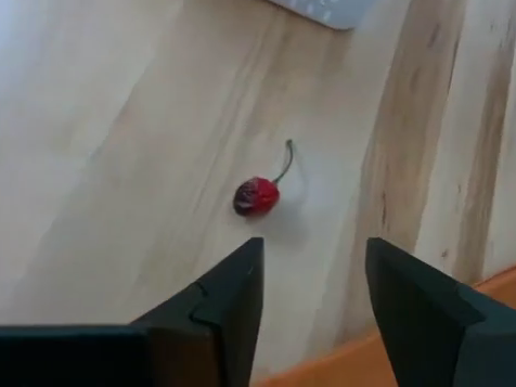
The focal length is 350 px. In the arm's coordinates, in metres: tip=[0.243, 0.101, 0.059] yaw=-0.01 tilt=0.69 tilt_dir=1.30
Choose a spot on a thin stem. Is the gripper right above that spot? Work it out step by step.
Thin stem: at (289, 160)
Where the gripper would land: (280, 276)
Error right in the picture ≈ 0.003 m
Error up in the picture ≈ 0.061 m
Picture right, in the arm's axes = (cos(yaw), sin(yaw)) = (cos(-0.01), sin(-0.01)) = (1.000, -0.010)
Picture up, in the arm's axes = (-sin(yaw), cos(yaw)) = (0.010, 1.000)
Move = error right × picture right + error up × picture up = 0.003 × (1.000, -0.010) + 0.061 × (0.010, 1.000) = (0.004, 0.061) m
Target = tip + move = (0.243, 0.101) + (0.004, 0.061) = (0.247, 0.162) m
Distance to move = √(0.004² + 0.061²) = 0.061 m
Lined up (within 0.02 m)? 0.061 ≥ 0.02, so no
